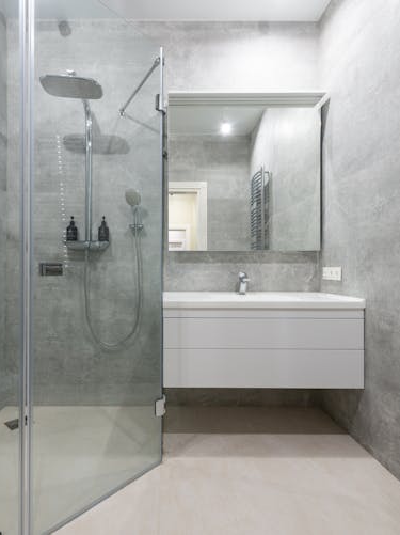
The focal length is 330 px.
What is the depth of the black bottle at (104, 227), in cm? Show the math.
Endpoints: (103, 215), (103, 241)
True size ≈ 10.5 cm
Apparent size = 241 - 215 = 26 px
Depth = focal length * true size / apparent size = 330 * 10.5 / 26 = 133.3 cm
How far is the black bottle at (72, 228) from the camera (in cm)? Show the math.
Endpoints: (71, 216), (72, 241)
True size ≈ 9.6 cm
Apparent size = sqrt((72 - 71)^2 + (241 - 216)^2) = 25 px
Depth = focal length * true size / apparent size = 330 * 9.6 / 25 = 126.7 cm
